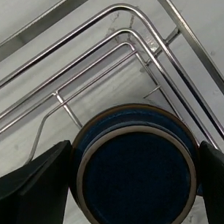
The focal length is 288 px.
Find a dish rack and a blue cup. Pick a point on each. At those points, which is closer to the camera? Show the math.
Dish rack: at (116, 22), depth ≈ 22.4 cm
Blue cup: at (136, 183), depth ≈ 12.0 cm
Compare the depths: 12.0 < 22.4
Closer: blue cup
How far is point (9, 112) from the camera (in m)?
0.23
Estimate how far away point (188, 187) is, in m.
0.12
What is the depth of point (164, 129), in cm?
12.3
